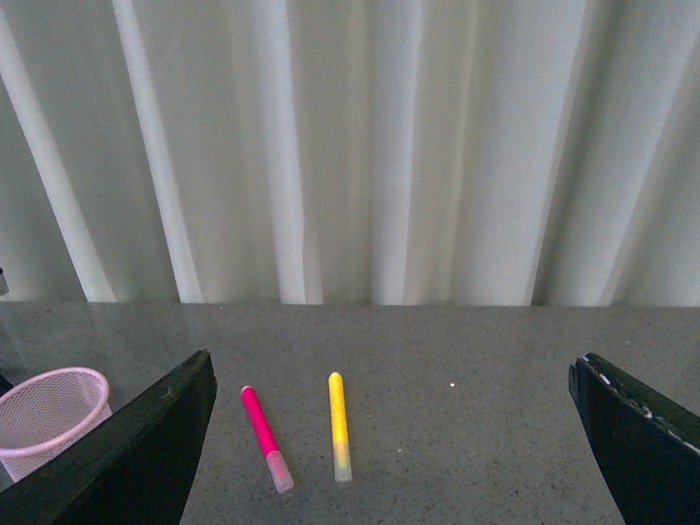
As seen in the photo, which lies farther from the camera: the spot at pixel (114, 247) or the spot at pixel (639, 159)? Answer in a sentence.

In this photo, of the spot at pixel (114, 247) and the spot at pixel (639, 159), the more distant one is the spot at pixel (114, 247).

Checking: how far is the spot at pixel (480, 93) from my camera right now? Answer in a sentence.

From the viewpoint of this photo, the spot at pixel (480, 93) is 53.1 centimeters away.

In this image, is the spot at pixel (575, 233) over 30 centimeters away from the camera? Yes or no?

Yes

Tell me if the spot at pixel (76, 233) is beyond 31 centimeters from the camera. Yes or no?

Yes

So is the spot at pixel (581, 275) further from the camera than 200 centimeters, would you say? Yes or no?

No

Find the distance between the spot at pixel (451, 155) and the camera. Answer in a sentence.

The camera sees the spot at pixel (451, 155) at a depth of 57.1 centimeters.

